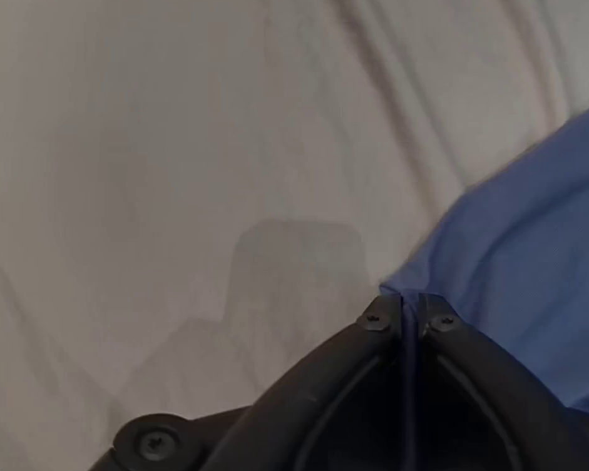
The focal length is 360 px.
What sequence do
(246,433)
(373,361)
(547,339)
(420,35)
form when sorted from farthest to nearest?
(420,35)
(547,339)
(373,361)
(246,433)

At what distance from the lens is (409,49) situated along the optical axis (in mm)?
152

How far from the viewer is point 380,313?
10.0 centimetres

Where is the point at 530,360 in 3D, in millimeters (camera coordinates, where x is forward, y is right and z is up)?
(133, 99, -63)

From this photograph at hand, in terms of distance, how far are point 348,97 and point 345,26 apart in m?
0.047

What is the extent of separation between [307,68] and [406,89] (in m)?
0.048

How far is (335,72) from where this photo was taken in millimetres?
152

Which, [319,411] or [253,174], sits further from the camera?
[253,174]

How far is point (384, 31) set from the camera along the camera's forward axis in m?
0.156

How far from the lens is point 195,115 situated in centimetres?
15.6

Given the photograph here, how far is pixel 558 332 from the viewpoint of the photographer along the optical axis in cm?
13.2

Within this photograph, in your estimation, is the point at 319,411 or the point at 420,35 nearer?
the point at 319,411

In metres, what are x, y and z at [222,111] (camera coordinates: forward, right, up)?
(0.153, -0.034, 0.053)

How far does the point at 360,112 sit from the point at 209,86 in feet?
0.238

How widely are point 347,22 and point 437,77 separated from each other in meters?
0.058

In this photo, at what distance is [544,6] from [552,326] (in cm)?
20.4

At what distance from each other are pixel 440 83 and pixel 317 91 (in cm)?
5.9

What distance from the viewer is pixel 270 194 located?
0.145 meters

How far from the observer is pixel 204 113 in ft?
0.508

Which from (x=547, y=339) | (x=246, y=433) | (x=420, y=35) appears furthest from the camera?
(x=420, y=35)

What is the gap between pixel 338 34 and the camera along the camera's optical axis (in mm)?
158

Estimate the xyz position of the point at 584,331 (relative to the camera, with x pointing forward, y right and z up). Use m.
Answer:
(0.129, 0.129, -0.056)

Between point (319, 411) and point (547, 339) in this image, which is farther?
point (547, 339)
